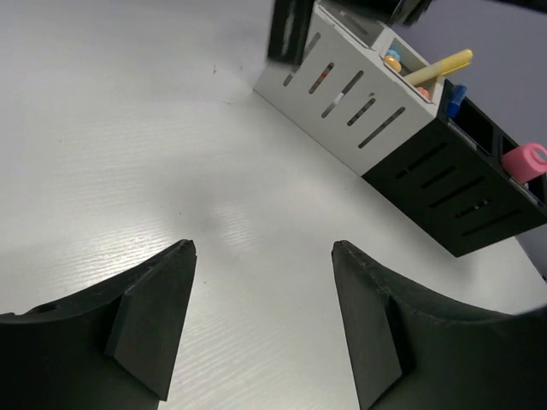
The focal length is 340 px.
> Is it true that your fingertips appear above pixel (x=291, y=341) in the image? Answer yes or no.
Yes.
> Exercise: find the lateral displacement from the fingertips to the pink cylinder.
The off-center distance of the pink cylinder from the gripper centerline is 302 mm right.
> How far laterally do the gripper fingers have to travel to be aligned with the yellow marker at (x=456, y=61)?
Compared with the fingertips, the yellow marker at (x=456, y=61) sits off to the side by 221 mm right.
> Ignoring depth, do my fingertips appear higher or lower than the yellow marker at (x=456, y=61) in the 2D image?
The fingertips are lower in the 2D image.
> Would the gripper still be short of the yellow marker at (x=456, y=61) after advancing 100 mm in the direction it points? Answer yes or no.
Yes.
